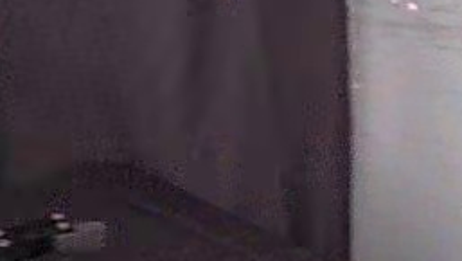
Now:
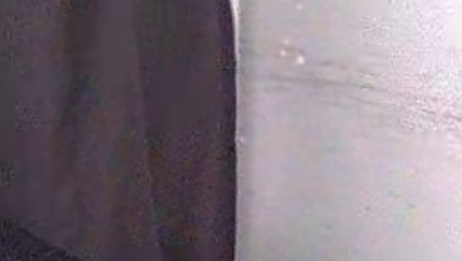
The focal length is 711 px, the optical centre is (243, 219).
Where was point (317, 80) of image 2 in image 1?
[428, 25]
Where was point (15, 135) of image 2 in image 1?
[150, 93]
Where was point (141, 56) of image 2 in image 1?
[259, 13]
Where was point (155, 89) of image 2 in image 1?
[274, 42]
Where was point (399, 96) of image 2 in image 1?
out of view
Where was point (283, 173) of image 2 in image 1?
[397, 115]
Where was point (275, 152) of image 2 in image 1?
[389, 95]
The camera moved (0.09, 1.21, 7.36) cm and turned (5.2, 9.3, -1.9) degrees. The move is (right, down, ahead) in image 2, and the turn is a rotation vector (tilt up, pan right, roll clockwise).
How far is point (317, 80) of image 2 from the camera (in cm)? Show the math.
In image 1: (428, 25)
Lens distortion: small
With the camera's turn undone = (428, 25) rotated by (-5.2, -9.3, 1.9) degrees = (311, 101)
Parallax in y = 101 − 80 = 21 px
Pixels from centre = 101 − 219 = -118 px
Depth = (focal length × move down − pixels from centre × move ahead) ÷ parallax = (711 × 1.21 − (-118) × 7.36) ÷ 21 = (860.31 − (-868.48)) ÷ 21 = 1728.79 ÷ 21 = 82.3 cm
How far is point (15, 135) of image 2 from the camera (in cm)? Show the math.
In image 1: (150, 93)
Lens distortion: small
With the camera's turn undone = (150, 93) rotated by (-5.2, -9.3, 1.9) degrees = (34, 151)
Parallax in x = 34 − 15 = 19 px
Pixels from centre = 34 − 243 = -209 px
Depth = (focal length × move right − pixels from centre × move ahead) ÷ parallax = (711 × 0.09 − (-209) × 7.36) ÷ 19 = (63.99 − (-1538.24)) ÷ 19 = 1602.23 ÷ 19 = 84.3 cm
